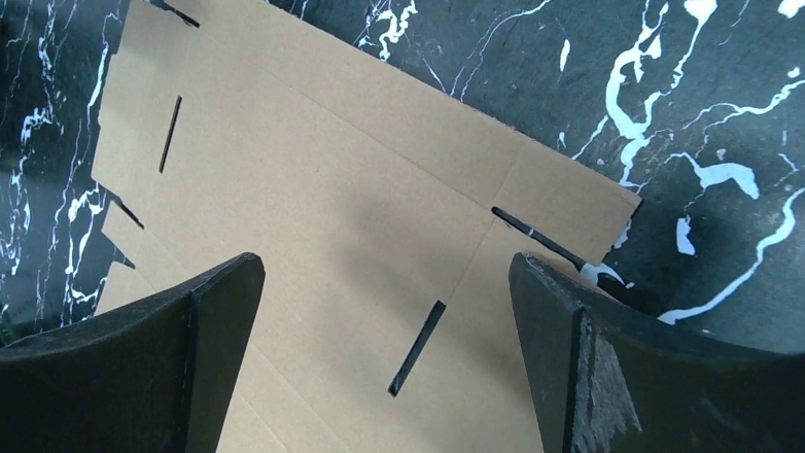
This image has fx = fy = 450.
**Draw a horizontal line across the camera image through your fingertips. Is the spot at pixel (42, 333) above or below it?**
below

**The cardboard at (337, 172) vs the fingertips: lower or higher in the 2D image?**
higher

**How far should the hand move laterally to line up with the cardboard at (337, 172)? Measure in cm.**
left 2.3 centimeters

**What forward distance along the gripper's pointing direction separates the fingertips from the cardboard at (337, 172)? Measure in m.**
approx. 0.060 meters

